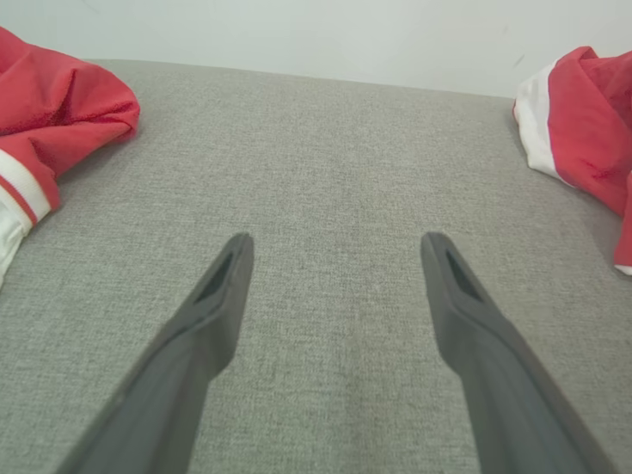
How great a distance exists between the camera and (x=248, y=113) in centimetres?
32.4

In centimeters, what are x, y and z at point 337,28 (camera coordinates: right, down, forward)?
(3.0, -28.6, 56.8)

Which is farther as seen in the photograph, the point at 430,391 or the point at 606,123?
the point at 606,123

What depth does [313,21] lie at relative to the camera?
1.853ft

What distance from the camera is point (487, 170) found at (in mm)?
281

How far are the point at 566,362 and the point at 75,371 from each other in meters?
0.205

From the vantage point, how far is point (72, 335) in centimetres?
17.4

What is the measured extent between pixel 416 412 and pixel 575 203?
0.186 meters

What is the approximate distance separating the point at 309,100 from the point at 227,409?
0.883 ft

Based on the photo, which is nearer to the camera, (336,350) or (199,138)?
(336,350)

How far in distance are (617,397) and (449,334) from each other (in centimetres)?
13.9

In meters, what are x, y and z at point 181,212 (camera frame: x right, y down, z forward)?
(-0.072, -0.013, 0.229)

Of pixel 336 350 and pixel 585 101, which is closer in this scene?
pixel 336 350

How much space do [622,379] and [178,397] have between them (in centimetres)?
19.2

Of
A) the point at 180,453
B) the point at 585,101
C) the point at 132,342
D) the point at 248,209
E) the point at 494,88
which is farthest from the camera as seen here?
the point at 494,88

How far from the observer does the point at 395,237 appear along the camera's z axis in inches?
8.80

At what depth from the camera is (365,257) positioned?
8.34 inches

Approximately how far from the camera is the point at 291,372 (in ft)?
0.551

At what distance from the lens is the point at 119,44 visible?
590 mm

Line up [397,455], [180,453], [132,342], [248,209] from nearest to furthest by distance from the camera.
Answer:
[180,453]
[397,455]
[132,342]
[248,209]

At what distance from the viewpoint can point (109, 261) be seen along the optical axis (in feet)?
0.664

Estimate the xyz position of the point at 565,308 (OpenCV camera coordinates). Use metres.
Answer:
(0.122, 0.035, 0.198)

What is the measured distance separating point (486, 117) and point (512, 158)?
0.080 m
